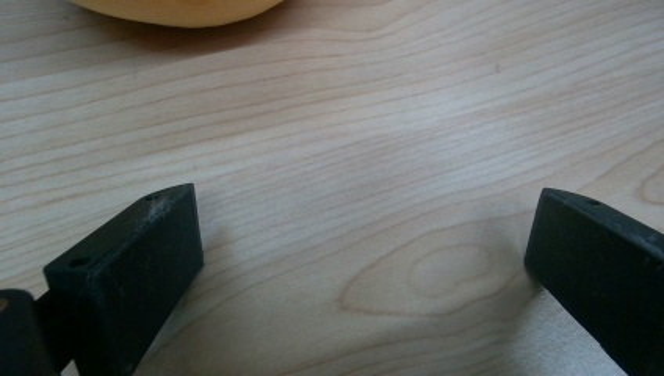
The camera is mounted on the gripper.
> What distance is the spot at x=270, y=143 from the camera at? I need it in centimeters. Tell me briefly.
11 cm.
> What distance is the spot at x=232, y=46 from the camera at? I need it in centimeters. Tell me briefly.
13 cm.
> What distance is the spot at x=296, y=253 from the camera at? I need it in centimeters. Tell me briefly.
10 cm.
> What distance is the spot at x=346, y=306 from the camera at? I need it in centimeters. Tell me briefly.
9 cm.
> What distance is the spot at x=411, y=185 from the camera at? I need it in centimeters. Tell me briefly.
11 cm.
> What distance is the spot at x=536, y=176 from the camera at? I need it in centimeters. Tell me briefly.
11 cm.
